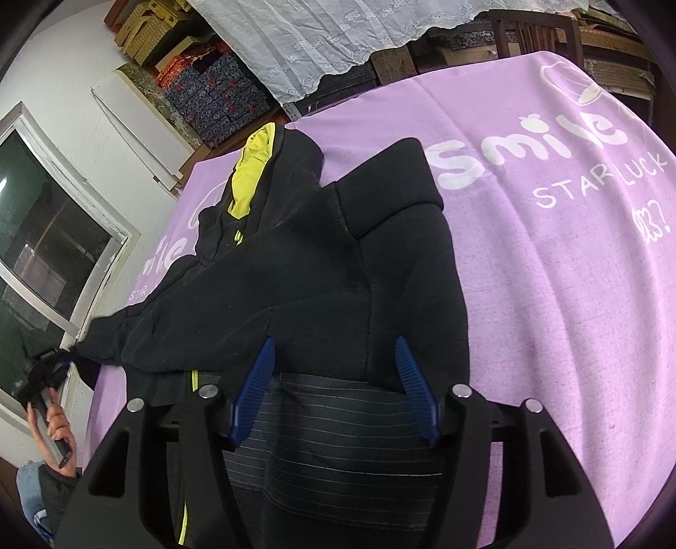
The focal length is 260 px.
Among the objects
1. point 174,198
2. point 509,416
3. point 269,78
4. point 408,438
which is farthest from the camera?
point 174,198

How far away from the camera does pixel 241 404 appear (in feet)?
0.232

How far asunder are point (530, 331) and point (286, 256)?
14.7 cm

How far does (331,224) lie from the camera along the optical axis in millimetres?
153

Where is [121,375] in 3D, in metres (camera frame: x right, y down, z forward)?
(-0.316, 0.146, 0.267)

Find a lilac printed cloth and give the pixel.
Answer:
(571, 274)

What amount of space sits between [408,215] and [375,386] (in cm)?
8.7

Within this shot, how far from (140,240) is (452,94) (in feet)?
4.306

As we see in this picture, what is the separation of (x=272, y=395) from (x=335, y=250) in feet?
0.302

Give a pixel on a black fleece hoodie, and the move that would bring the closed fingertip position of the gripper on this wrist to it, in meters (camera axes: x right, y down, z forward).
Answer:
(321, 270), offset (-0.009, -0.041, 0.021)

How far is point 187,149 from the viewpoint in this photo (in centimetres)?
114.6

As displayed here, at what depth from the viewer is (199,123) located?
1.116 meters

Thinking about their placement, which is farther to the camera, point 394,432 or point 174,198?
point 174,198

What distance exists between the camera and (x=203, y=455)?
4.8 centimetres

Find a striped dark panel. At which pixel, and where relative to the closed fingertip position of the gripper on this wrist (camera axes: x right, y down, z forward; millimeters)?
[338,444], offset (1, 39, -29)

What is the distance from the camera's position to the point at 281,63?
0.692 metres

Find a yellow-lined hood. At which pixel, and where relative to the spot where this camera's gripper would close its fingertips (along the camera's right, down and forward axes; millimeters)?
[249, 177], offset (-108, -163, 170)

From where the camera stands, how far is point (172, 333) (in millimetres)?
197

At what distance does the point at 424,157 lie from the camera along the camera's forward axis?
0.466 feet

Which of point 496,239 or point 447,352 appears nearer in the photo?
point 447,352

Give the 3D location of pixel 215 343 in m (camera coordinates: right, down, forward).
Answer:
(-0.082, 0.045, 0.162)
